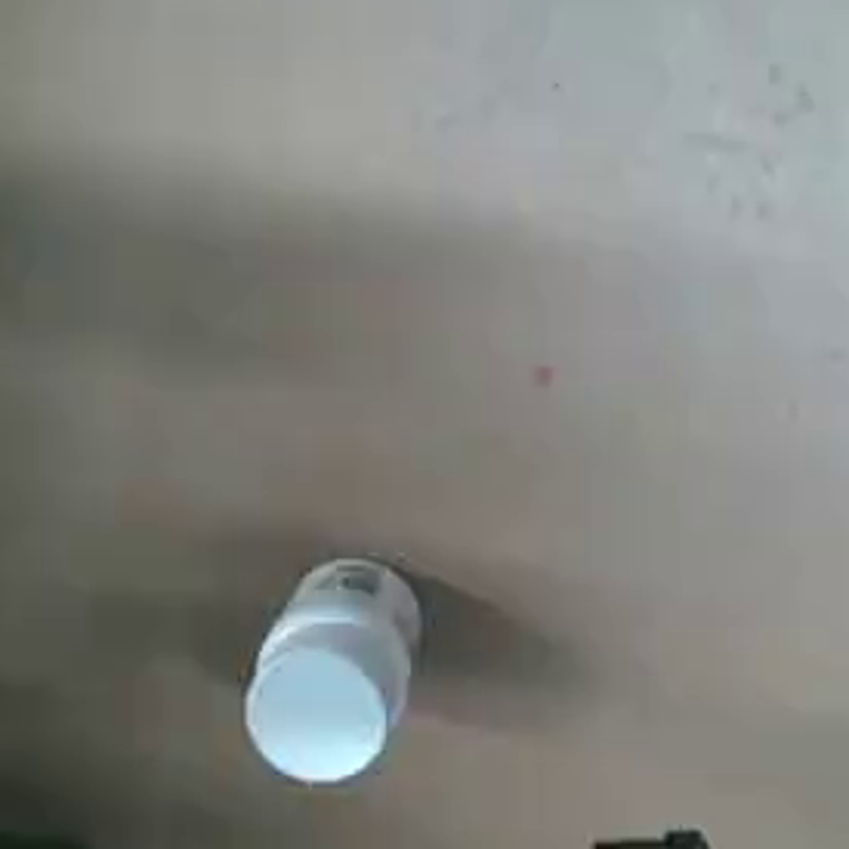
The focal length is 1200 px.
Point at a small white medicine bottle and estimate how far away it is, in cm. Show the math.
Position in the image: (331, 668)
Edges: (267, 637), (405, 706)
Size in pixels = sqrt((405 - 267)^2 + (706 - 637)^2) = 154 px
Physical size: about 3.2 cm
Distance from the camera = focal length * physical size / size in pixels = 1200 * 3.2 / 154 = 24.9 cm
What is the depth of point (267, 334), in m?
0.285
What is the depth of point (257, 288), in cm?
28.2
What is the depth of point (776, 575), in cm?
28.9
